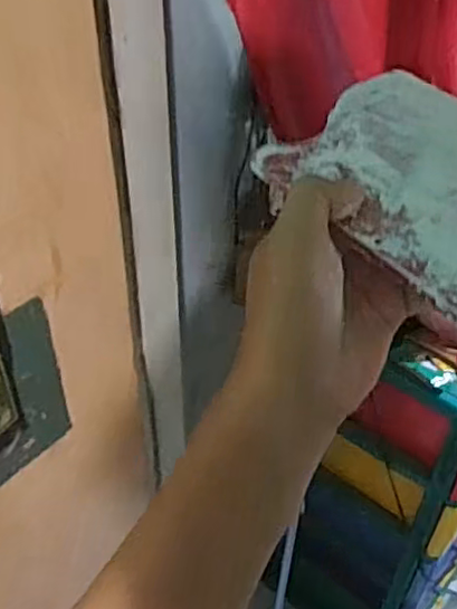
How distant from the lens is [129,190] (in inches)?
31.37

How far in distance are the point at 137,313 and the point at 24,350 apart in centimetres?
21.3

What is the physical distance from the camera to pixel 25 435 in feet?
2.504

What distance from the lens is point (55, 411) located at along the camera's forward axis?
79.0 centimetres

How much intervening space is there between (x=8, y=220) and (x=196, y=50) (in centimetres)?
34.7

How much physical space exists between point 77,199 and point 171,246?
224 mm

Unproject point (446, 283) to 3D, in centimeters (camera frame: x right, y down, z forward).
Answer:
(10.1, -1.0, 31.3)

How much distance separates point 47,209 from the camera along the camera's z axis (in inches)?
25.73

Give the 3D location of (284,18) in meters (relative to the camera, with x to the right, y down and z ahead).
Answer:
(0.065, -0.318, 0.803)

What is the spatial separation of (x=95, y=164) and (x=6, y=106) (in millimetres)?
114

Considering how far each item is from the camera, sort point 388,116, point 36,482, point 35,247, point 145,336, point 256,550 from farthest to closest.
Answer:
point 145,336
point 36,482
point 35,247
point 388,116
point 256,550

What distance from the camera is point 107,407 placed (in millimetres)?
865

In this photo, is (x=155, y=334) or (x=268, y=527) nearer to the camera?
(x=268, y=527)

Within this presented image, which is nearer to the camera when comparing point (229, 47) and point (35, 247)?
point (35, 247)

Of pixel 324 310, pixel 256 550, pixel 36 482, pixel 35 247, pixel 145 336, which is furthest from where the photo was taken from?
pixel 145 336

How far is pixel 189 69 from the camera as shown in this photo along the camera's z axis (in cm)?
84.9

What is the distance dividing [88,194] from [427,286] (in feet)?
1.458

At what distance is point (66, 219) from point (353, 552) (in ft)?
4.873

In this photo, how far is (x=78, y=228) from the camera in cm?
69.3

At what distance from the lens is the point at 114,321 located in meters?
0.802

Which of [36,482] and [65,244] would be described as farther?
[36,482]

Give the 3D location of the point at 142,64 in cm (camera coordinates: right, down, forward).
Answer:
(-8.1, -23.4, 72.1)

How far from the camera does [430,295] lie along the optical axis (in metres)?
0.306
